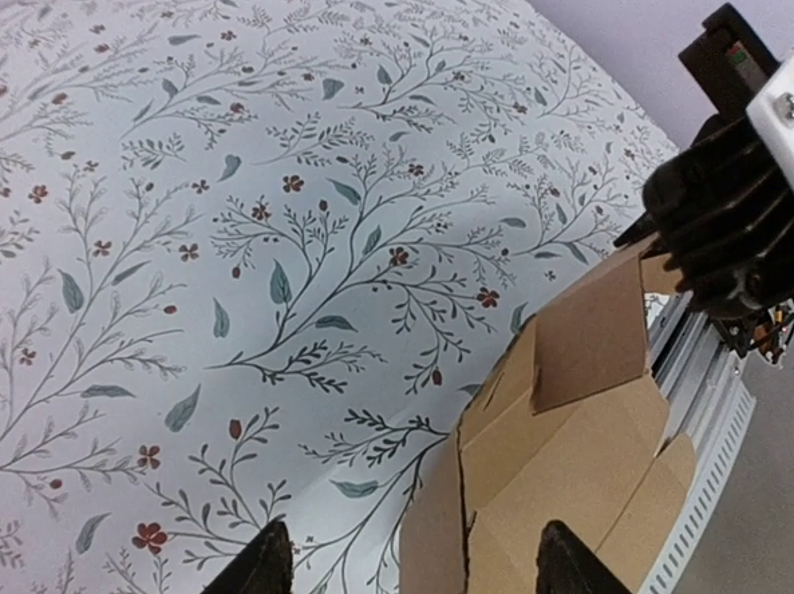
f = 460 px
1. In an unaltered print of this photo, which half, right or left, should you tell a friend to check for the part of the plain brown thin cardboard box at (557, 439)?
right
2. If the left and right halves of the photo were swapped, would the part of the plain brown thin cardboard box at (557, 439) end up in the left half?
yes
